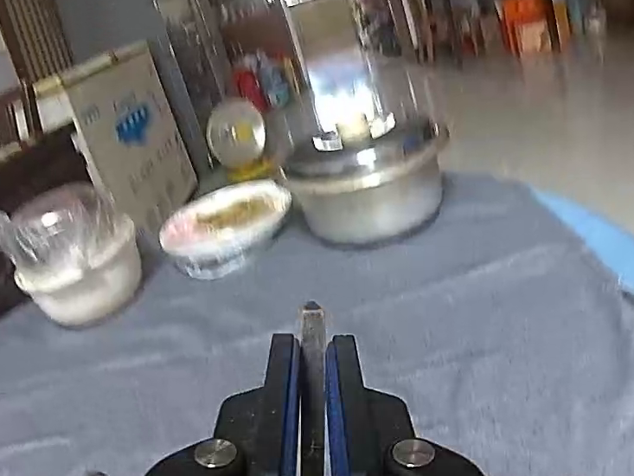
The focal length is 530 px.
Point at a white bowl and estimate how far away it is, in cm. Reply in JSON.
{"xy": [73, 296], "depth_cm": 60.2}
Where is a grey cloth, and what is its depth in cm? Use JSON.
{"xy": [520, 358], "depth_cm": 38.4}
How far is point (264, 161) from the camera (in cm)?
299.6
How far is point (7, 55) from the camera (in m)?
2.327
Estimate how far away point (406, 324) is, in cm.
47.0
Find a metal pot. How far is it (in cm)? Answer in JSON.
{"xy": [361, 190], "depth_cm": 58.0}
